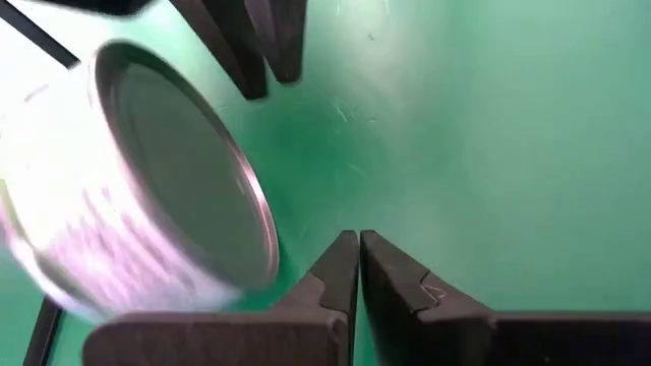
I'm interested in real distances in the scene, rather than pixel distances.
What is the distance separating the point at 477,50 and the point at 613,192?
83mm

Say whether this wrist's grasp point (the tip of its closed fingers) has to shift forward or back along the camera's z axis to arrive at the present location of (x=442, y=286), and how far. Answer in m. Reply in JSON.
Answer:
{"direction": "back", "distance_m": 0.042}

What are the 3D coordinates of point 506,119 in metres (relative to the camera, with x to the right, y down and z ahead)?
(0.072, -0.027, 0.132)

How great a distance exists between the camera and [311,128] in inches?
6.20

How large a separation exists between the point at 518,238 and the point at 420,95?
7.5cm

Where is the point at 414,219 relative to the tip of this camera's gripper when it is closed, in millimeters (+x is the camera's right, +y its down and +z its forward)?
(22, -7, 14)

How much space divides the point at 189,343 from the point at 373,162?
0.372 feet

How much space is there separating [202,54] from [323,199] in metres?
0.14

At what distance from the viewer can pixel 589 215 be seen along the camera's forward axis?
0.11m

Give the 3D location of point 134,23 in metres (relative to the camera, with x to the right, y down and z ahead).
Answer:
(-0.150, -0.126, 0.252)

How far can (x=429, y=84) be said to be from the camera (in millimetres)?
151

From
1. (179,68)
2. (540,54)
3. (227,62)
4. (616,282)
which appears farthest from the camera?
(179,68)

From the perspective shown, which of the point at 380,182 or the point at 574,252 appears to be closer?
the point at 574,252

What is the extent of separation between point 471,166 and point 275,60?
0.08m

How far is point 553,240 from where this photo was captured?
10.5 centimetres

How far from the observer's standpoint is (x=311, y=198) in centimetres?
14.0

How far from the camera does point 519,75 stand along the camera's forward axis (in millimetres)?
140

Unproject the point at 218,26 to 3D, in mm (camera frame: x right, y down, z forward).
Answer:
(-37, -54, 111)

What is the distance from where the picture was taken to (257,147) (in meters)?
0.16

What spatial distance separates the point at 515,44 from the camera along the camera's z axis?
148 mm

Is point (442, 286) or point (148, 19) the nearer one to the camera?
point (442, 286)

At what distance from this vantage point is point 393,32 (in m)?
0.17

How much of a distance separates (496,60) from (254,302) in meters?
0.15

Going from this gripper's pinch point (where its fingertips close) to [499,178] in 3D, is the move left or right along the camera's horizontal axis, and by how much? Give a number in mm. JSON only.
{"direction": "right", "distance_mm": 53}

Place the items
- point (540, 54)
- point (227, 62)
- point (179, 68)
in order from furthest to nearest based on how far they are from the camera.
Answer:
1. point (179, 68)
2. point (540, 54)
3. point (227, 62)

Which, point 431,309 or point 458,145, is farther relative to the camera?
point 458,145

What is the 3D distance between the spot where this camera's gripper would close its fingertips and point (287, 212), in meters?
0.04
